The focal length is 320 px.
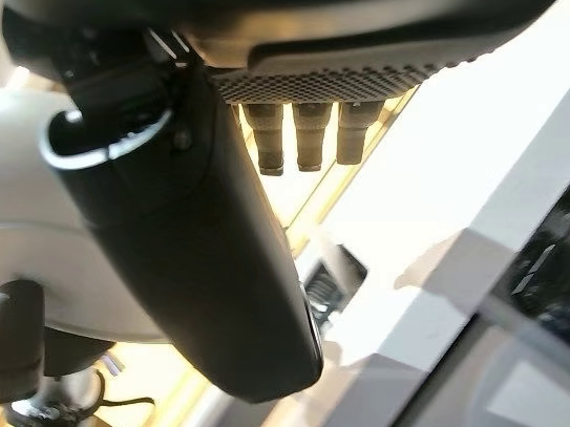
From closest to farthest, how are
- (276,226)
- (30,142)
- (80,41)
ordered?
(80,41) < (276,226) < (30,142)

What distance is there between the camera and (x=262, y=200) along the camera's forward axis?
0.219 ft

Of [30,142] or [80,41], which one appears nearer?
[80,41]

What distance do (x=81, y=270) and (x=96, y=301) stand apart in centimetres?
2.7

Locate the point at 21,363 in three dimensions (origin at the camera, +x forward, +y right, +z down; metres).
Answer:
(0.160, -0.136, 0.078)

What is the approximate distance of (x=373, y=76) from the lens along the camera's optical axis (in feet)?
0.236

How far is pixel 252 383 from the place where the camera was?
87 millimetres

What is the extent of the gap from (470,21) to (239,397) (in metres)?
0.101

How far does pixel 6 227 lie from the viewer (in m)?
0.167

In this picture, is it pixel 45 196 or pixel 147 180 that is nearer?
pixel 147 180

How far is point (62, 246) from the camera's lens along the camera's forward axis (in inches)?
6.81

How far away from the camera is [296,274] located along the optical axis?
0.271 feet

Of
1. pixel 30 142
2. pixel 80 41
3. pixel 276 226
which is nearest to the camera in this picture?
pixel 80 41

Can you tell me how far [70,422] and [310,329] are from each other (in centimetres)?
30.2

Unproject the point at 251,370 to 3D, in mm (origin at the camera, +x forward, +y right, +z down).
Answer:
(84, -9, 43)

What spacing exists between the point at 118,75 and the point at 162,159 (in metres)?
0.013

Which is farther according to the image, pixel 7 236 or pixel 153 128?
pixel 7 236

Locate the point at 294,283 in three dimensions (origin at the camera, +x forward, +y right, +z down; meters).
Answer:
(0.080, 0.002, 0.018)

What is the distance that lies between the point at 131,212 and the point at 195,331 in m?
0.032

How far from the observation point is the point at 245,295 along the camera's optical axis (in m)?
0.068

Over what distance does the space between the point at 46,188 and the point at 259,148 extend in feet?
0.358

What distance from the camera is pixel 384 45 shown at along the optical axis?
0.182ft

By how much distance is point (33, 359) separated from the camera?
16.4cm
